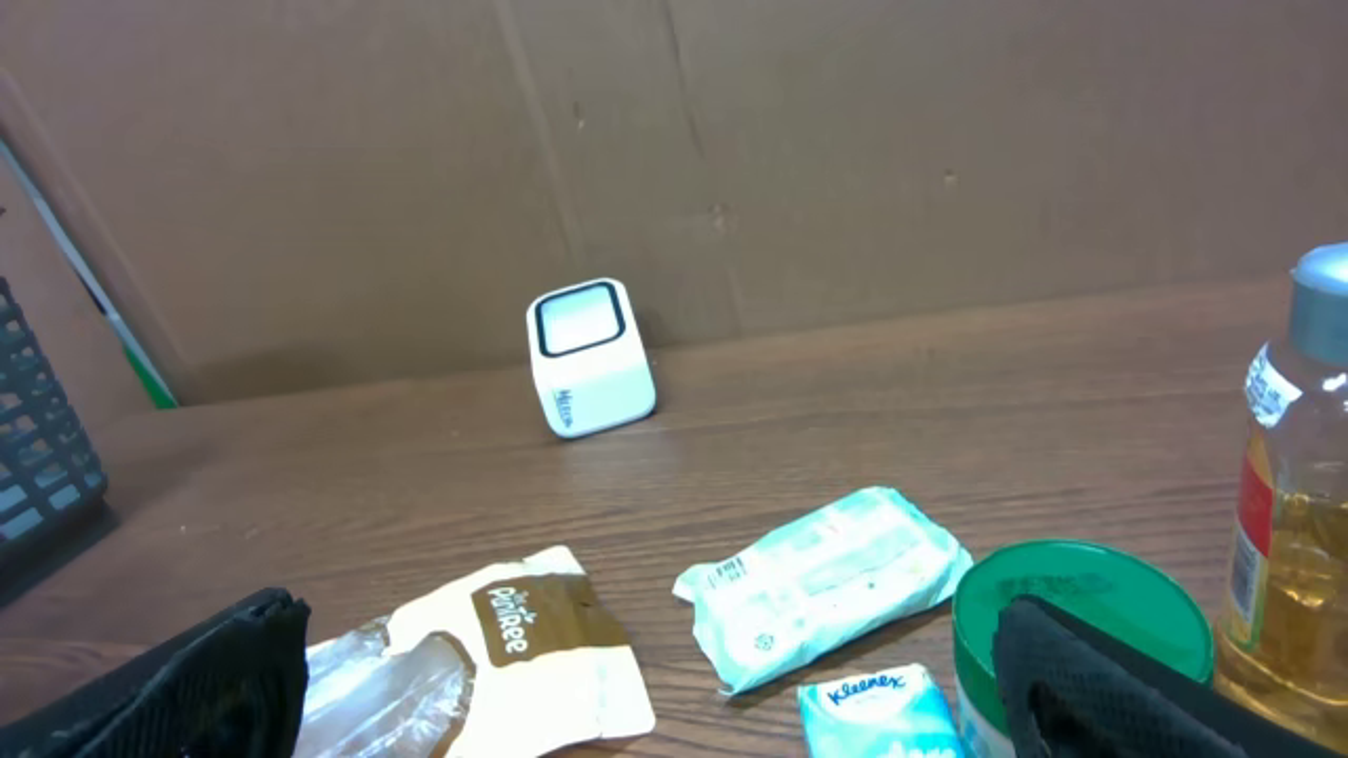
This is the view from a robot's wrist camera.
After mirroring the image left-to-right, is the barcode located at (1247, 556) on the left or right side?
Left

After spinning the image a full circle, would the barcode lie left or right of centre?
Right

